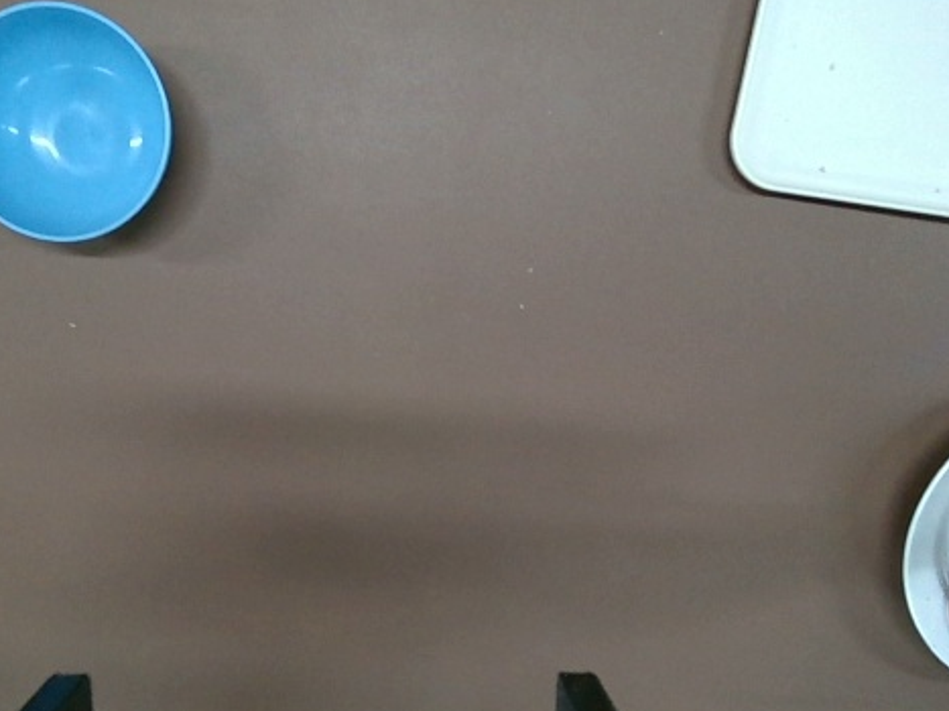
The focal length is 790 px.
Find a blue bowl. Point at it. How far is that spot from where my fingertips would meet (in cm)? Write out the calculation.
Where the fingertips would meet: pixel (326, 690), depth: about 16.4 cm
Blue bowl: pixel (55, 114), depth: about 49.2 cm
Ahead = object depth - fingertip depth = 49.2 - 16.4 = 32.8 cm
Right of the fingertips: about -19.1 cm
Down from the fingertips: about -23.7 cm
Total distance = sqrt(ahead^2 + right^2 + down^2) = sqrt(32.8^2 + (-19.1)^2 + (-23.7)^2) = 44.7 cm
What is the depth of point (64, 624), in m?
0.57
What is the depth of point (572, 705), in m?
0.14
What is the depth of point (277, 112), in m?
0.50
